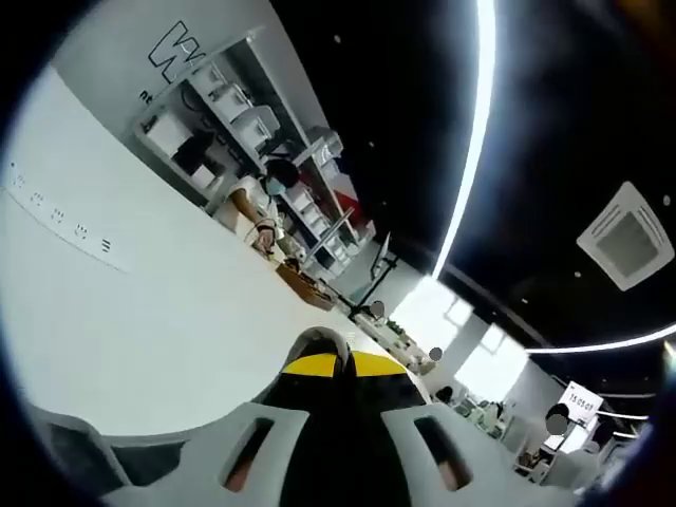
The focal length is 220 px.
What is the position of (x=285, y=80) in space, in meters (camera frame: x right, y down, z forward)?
(-0.679, -2.089, 2.058)

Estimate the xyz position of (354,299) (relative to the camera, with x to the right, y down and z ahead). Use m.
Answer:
(0.115, 0.419, 1.987)

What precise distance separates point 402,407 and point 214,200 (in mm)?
1697

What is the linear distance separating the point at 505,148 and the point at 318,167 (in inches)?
83.84

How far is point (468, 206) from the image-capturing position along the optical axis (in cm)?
255.9

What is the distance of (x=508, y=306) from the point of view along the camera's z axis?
3.652 m

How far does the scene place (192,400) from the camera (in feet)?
0.409

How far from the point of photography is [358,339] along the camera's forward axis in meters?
1.104

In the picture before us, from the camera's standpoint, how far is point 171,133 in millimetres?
1277

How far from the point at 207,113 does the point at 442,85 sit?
218.2 cm

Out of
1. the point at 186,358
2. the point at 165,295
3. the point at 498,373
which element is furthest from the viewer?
the point at 498,373

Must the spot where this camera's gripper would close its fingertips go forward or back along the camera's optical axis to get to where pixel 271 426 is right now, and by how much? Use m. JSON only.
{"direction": "back", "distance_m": 0.070}

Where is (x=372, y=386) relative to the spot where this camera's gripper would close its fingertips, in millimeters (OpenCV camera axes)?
(14, 1, -50)

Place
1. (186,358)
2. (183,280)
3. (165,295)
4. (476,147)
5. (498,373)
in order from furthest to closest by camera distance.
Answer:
(498,373)
(476,147)
(183,280)
(165,295)
(186,358)

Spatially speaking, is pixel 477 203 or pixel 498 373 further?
pixel 498 373

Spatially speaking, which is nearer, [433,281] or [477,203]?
[477,203]

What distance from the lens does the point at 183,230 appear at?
0.433 metres

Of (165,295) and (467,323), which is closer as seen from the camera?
(165,295)

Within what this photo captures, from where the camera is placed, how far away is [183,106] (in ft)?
4.558

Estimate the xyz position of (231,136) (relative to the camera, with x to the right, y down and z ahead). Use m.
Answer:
(-0.994, -1.051, 1.649)

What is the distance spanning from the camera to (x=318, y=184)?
10.034 ft

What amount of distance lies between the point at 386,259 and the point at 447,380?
12.856 ft

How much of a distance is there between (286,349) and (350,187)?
4127mm

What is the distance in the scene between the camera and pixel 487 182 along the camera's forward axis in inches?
79.20

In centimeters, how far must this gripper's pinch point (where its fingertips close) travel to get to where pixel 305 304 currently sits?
83.9

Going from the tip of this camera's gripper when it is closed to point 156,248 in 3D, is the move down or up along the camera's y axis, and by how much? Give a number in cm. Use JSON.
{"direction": "up", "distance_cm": 5.7}

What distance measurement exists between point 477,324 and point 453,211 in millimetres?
3211
